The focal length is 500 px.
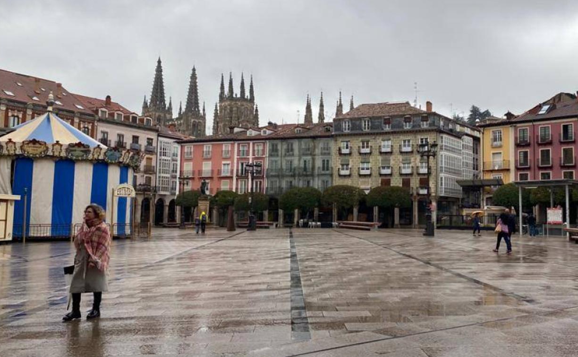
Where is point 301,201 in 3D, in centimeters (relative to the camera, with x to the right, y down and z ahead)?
(158, 276, 6130)

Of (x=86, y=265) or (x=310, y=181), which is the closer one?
(x=86, y=265)

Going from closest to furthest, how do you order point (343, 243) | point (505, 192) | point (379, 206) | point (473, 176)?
point (343, 243) < point (505, 192) < point (379, 206) < point (473, 176)

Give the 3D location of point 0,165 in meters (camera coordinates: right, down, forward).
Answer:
(-14.85, -0.68, 26.04)

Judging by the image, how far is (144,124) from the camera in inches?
2771

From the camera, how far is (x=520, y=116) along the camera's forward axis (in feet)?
185

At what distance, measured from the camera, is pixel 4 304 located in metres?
8.07

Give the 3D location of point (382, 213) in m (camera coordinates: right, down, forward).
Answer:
(11.81, 4.46, 63.55)

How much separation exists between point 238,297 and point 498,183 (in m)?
50.4

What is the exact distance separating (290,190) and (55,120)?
36045 millimetres

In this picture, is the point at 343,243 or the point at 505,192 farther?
the point at 505,192

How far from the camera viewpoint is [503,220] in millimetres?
17476

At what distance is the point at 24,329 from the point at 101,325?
36.7 inches

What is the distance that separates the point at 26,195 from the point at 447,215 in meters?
35.5

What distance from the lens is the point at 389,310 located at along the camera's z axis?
24.1ft

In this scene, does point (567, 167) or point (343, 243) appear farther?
point (567, 167)

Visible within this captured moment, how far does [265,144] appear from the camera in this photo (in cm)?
7021

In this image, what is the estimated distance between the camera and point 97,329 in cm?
628

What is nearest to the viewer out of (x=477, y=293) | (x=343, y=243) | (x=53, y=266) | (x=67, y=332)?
(x=67, y=332)

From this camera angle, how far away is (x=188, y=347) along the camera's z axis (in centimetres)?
546

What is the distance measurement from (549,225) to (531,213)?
18.9 meters

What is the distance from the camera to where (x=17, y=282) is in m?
10.7

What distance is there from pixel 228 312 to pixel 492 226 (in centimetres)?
4060
